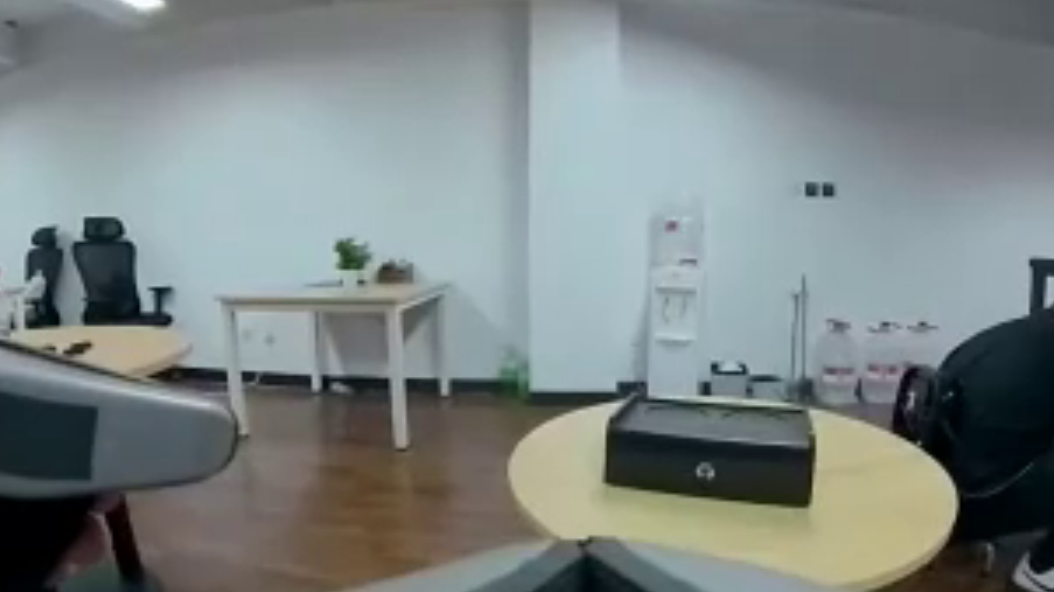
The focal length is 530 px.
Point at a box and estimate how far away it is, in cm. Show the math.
Pixel: (663, 443)
Endpoints: (606, 438), (815, 459)
Apparent size = √((815 - 606)² + (459 - 438)²) = 210 px
Real size ≈ 23.8 cm
Distance = focal length · real size / apparent size = 530 · 23.8 / 210 = 60.1 cm
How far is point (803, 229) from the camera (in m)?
3.206
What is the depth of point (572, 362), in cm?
319.1
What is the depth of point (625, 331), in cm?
326.3
